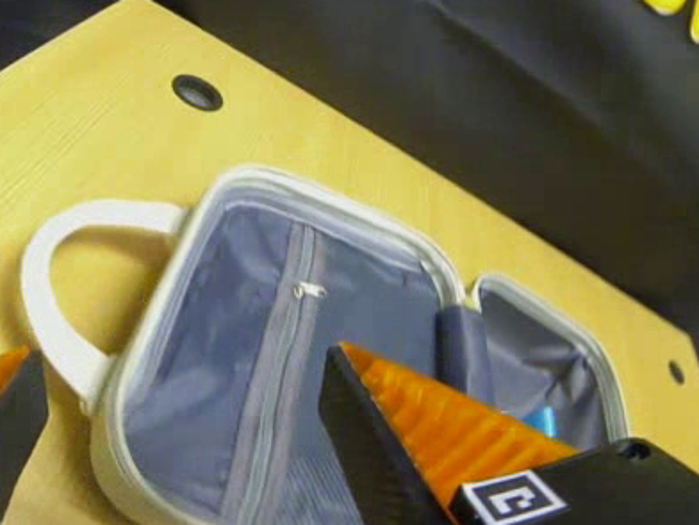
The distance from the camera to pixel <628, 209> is 75.7 centimetres.
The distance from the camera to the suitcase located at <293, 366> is 30.7 centimetres.
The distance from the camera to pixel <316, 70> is 62.3 centimetres.
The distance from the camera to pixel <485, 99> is 64.2 centimetres.
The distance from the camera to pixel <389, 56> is 60.7 centimetres.
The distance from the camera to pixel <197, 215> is 29.5 centimetres.
